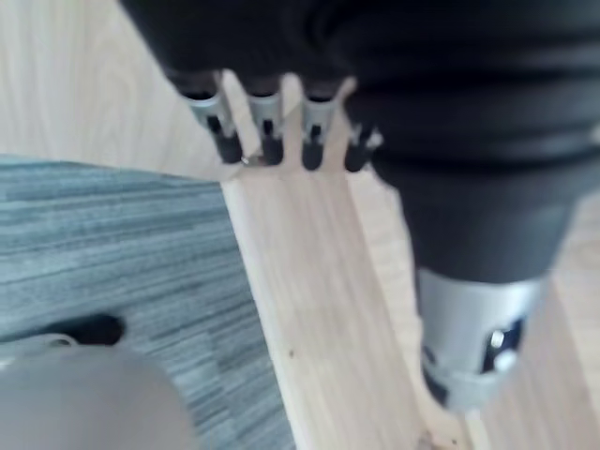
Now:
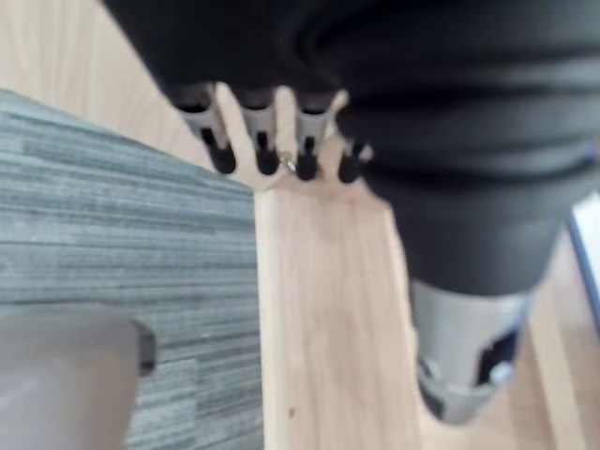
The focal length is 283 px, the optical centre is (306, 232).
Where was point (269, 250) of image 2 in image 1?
[246, 232]
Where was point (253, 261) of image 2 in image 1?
[234, 243]
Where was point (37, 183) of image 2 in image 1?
[29, 223]
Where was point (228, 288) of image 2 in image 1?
[218, 271]
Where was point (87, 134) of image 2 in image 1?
[55, 167]
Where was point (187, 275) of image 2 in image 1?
[180, 268]
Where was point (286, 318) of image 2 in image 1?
[272, 285]
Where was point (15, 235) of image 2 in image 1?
[28, 273]
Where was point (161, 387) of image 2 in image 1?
[185, 358]
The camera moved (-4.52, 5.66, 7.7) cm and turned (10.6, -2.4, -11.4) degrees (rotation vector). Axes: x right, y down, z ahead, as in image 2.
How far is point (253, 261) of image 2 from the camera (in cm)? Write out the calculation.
Match in image 1: (234, 243)
Lens distortion: small
Without the rotation = (234, 243) rotated by (-10.6, 2.4, 11.4) degrees = (239, 282)
Parallax in y = 282 − 261 = 21 px
Pixels from centre = 282 − 232 = 50 px
Depth = (focal length × move down − pixels from centre × move ahead) ÷ parallax = (283 × 5.66 − 50 × 7.7) ÷ 21 = (1601.78 − 385) ÷ 21 = 1216.78 ÷ 21 = 57.9 cm
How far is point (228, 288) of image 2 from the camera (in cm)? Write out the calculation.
Match in image 1: (218, 271)
Lens distortion: small
Without the rotation = (218, 271) rotated by (-10.6, 2.4, 11.4) degrees = (216, 307)
Parallax in y = 307 − 288 = 19 px
Pixels from centre = 307 − 232 = 75 px
Depth = (focal length × move down − pixels from centre × move ahead) ÷ parallax = (283 × 5.66 − 75 × 7.7) ÷ 19 = (1601.78 − 577.5) ÷ 19 = 1024.28 ÷ 19 = 53.9 cm
